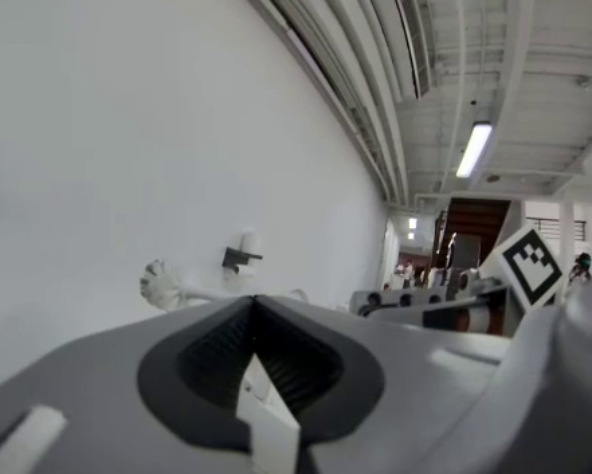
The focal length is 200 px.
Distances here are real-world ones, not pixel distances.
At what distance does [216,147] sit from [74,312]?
82.9cm

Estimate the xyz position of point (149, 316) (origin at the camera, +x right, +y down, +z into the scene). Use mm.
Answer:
(-535, 329, 636)

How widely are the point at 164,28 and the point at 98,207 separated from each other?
734 millimetres

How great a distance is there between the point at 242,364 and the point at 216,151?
0.844 meters

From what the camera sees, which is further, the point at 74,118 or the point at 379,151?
the point at 379,151

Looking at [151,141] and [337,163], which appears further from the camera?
[337,163]

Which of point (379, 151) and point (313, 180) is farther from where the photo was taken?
point (379, 151)

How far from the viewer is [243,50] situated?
74.3 cm

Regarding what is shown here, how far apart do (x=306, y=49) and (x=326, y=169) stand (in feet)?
3.158

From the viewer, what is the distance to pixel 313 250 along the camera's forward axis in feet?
5.419

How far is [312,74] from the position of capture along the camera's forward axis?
125.1cm

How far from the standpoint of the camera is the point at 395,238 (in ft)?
18.292

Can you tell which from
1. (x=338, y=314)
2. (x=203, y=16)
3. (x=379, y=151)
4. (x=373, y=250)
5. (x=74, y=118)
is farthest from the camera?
(x=373, y=250)

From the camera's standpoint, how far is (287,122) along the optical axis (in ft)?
3.741

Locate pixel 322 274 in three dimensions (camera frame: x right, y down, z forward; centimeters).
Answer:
(24.6, 34.2, 189.4)

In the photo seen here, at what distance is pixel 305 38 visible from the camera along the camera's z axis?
1.028m

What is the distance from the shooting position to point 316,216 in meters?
1.612

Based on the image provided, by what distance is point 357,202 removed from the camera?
251.3 centimetres

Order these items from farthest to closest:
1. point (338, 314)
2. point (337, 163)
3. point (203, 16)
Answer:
point (337, 163), point (203, 16), point (338, 314)

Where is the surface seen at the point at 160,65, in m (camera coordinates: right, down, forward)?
(-0.464, -0.619, 0.456)

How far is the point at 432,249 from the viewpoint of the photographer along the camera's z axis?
194.97 inches

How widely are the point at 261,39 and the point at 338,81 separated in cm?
83.0

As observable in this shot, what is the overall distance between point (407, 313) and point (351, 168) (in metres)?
2.255
